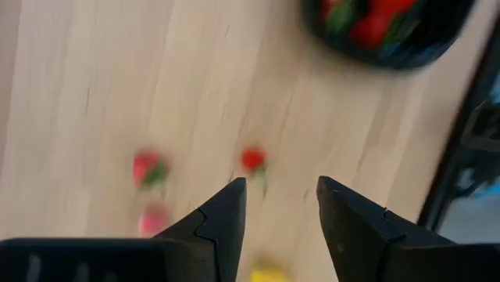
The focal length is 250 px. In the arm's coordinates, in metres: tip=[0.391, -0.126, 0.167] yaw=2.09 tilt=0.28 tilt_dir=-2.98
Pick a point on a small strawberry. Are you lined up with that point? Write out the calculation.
Small strawberry: at (251, 159)
Spot straight below the gripper: (246, 146)
Gap right in the picture ≈ 0.005 m
Gap up in the picture ≈ -0.015 m
Picture right, in the arm's axes = (cos(yaw), sin(yaw)) = (cos(2.09), sin(2.09)) = (-0.496, 0.868)
Picture up, in the arm's axes = (-sin(yaw), cos(yaw)) = (-0.868, -0.496)
Move = gap right × picture right + gap up × picture up = 0.005 × (-0.496, 0.868) + (-0.015) × (-0.868, -0.496) = (0.011, 0.012) m
Goal = tip + move = (0.391, -0.126) + (0.011, 0.012) = (0.402, -0.114) m
Length of the move = √(0.011² + 0.012²) = 0.016 m
Lined up (within 0.02 m)? 0.016 < 0.02, so yes
